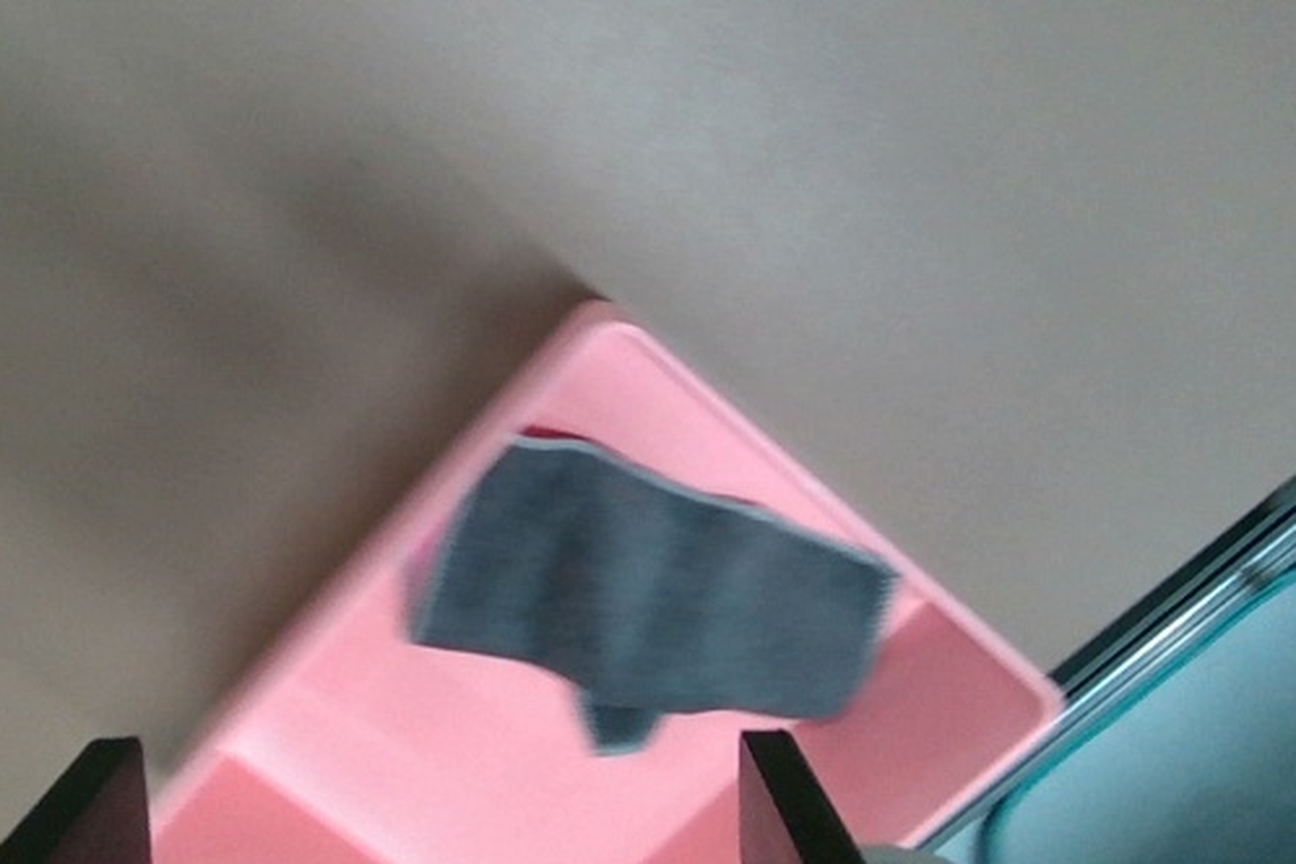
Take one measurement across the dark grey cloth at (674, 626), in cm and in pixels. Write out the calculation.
Actual size ~ 21.3 cm
Opposite edges: (447, 535), (850, 697)
Size in pixels = sqrt((850 - 447)**2 + (697 - 535)**2) = 434 px
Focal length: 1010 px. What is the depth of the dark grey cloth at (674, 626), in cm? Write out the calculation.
Distance from the camera = focal length * actual size / size in pixels = 1010 * 21.3 / 434 = 49.6 cm
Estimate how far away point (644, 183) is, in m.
0.437
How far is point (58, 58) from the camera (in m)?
0.425
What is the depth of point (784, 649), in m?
0.481
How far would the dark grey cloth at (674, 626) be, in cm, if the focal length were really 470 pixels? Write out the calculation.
Distance from the camera = focal length * actual size / size in pixels = 470 * 21.3 / 434 = 23.1 cm
